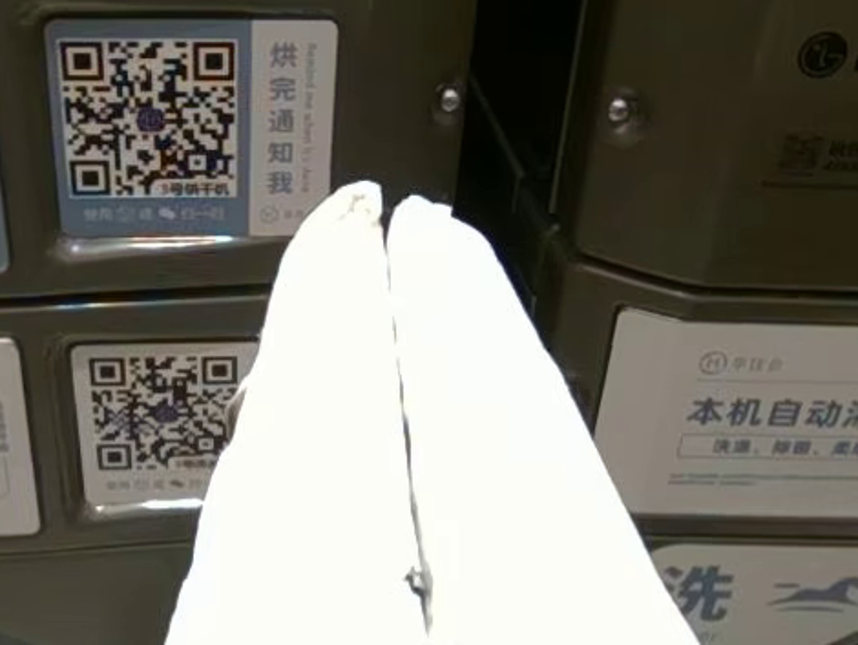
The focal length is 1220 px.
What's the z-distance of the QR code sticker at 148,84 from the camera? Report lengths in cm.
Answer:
42 centimetres.
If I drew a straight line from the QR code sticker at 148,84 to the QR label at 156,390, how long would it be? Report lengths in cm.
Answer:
13 centimetres.
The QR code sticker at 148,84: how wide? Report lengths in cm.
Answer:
6 centimetres.
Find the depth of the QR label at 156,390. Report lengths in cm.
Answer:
50 centimetres.
